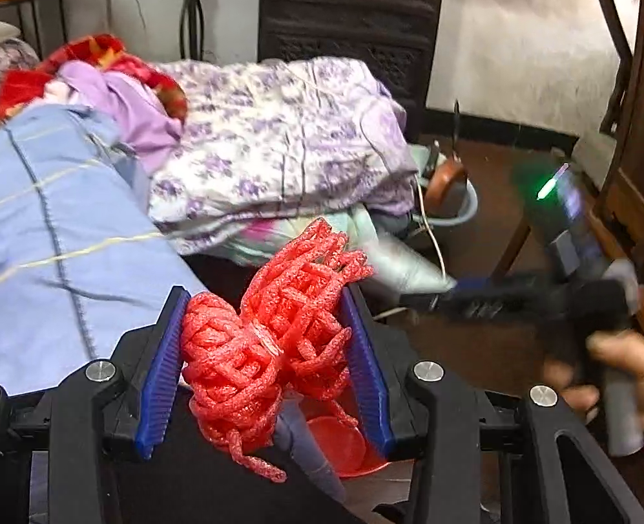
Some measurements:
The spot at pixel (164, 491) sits 9 inches from the camera.
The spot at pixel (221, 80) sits 39 inches from the camera.
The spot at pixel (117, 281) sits 12 inches from the camera.
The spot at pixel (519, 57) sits 55 inches from the camera.
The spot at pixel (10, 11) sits 44 inches from the camera.
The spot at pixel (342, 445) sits 25 inches from the camera.
